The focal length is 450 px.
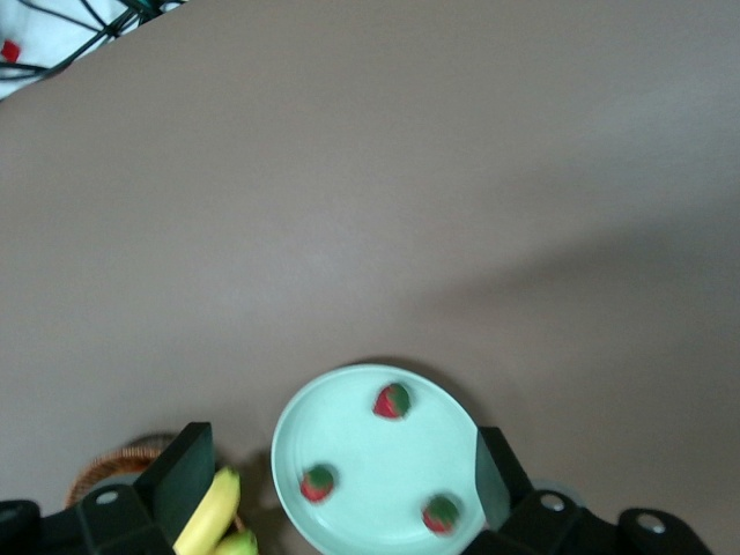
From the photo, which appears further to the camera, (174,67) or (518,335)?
(174,67)

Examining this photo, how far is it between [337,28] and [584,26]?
200 mm

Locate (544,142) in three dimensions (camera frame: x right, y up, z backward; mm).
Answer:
(139, 114, -364)

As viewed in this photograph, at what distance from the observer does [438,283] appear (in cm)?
39.3

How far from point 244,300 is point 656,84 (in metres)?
0.391

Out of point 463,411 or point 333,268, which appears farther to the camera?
point 333,268

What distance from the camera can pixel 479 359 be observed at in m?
0.394

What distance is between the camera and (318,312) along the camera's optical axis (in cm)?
41.5

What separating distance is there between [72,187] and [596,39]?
49.5cm

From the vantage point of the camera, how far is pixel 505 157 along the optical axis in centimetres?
37.0

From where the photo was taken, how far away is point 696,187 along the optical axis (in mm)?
348

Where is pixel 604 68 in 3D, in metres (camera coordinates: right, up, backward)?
(0.181, 0.168, -0.349)

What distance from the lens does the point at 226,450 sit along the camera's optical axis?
0.450 meters

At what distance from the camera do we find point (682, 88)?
341mm

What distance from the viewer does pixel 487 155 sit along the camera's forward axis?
14.67 inches

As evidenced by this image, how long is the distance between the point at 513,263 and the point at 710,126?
0.178 metres

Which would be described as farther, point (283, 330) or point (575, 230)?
point (283, 330)
